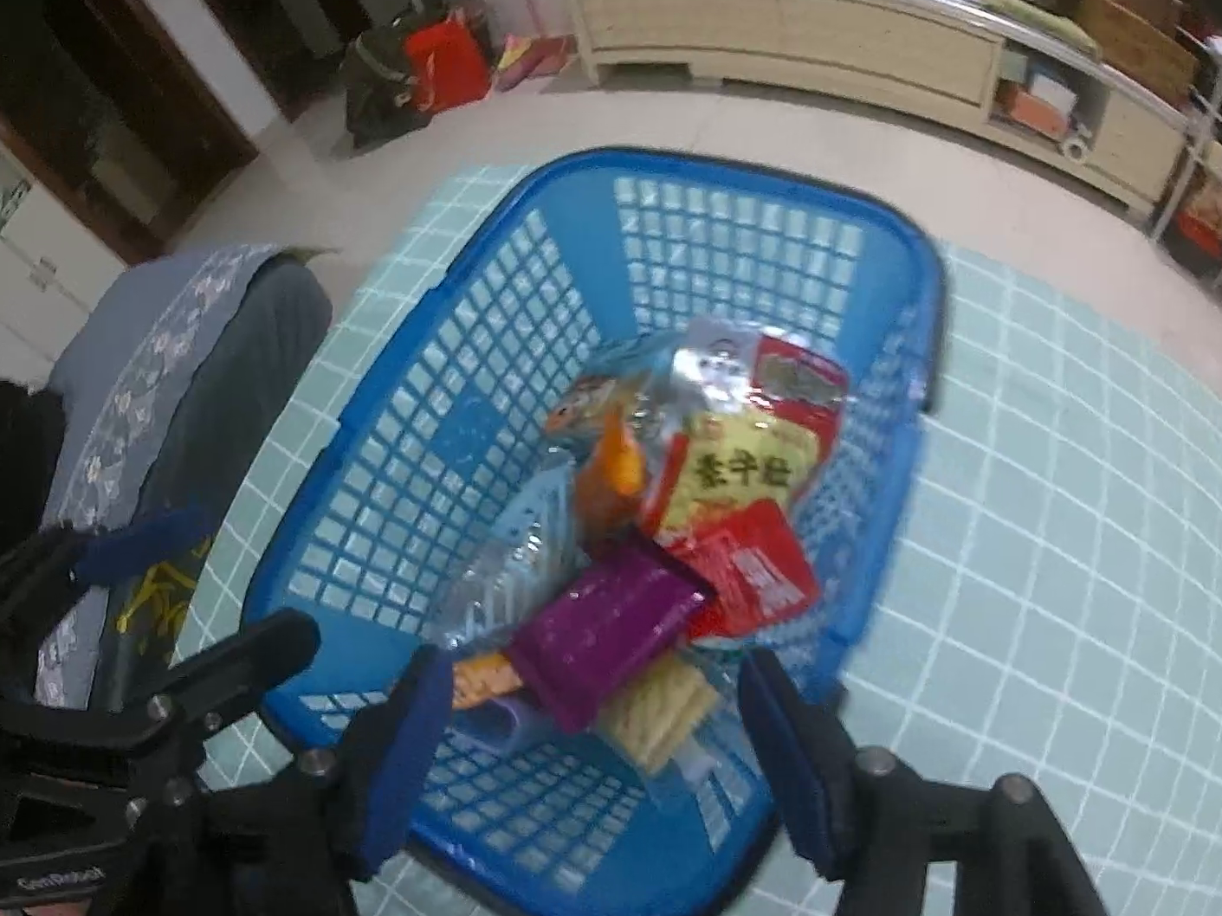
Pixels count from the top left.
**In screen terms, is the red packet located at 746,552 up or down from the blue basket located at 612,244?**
down

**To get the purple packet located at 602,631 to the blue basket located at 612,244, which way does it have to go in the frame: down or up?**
up

